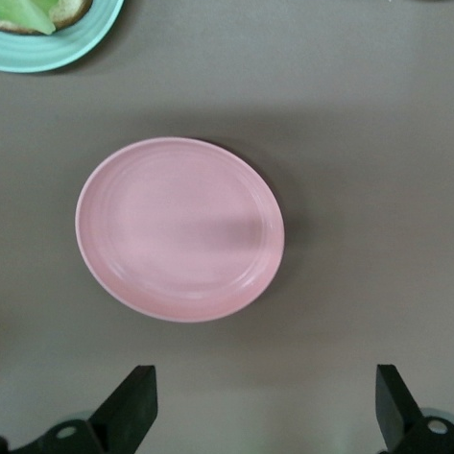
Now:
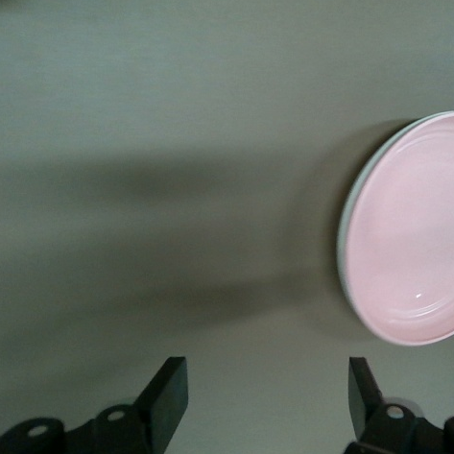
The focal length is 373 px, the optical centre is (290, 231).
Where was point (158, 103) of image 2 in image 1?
out of view
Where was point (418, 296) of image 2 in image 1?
out of view
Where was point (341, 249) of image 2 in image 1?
out of view
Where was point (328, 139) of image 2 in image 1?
out of view
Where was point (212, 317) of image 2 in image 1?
out of view
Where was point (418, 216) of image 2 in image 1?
out of view
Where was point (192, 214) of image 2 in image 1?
out of view
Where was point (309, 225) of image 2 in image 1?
out of view
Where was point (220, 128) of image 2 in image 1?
out of view
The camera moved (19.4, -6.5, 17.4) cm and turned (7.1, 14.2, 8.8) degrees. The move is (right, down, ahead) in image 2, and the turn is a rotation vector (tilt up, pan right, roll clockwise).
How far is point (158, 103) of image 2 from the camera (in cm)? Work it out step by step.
In image 1: out of view, so can't triangulate
Estimated depth ~ 23.0 cm
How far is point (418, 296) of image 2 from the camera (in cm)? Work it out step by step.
In image 1: out of view, so can't triangulate
Estimated depth ~ 34.3 cm
